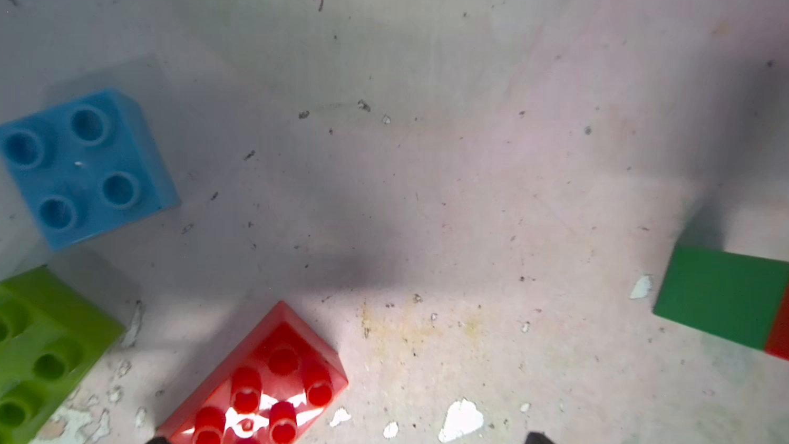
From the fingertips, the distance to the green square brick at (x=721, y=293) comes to 160 mm.
